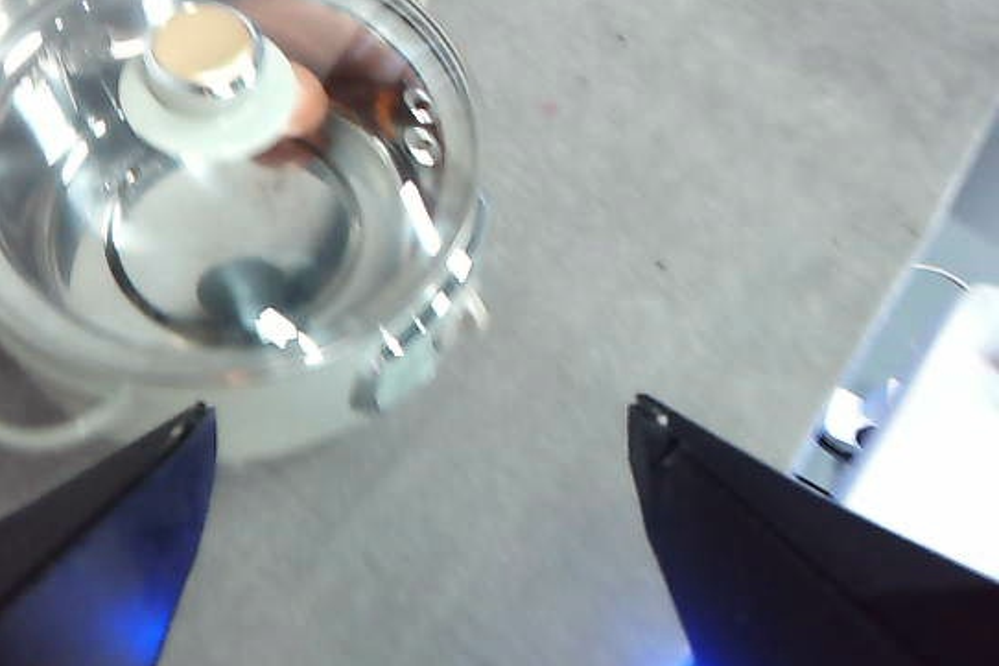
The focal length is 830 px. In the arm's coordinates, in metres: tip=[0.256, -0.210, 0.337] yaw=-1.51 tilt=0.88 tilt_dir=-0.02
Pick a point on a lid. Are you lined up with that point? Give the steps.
Lid: at (198, 137)
Where the gripper would land if it went straight down: (362, 637)
Error right in the image: about -0.076 m
Error up in the image: about 0.165 m
Image right, in the arm's axes = (cos(yaw), sin(yaw)) = (cos(-1.51), sin(-1.51)) = (0.061, -0.998)
Image up, in the arm's axes = (-sin(yaw), cos(yaw)) = (0.998, 0.061)
Move = error right * image right + error up * image up = -0.076 * (0.061, -0.998) + 0.165 * (0.998, 0.061) = (0.160, 0.086) m
Goal = tip + move = (0.256, -0.210) + (0.160, 0.086) = (0.416, -0.124) m
Distance to move = sqrt(0.160^2 + 0.086^2) = 0.182 m
Lined up (within 0.02 m)? 0.182 >= 0.02, so no
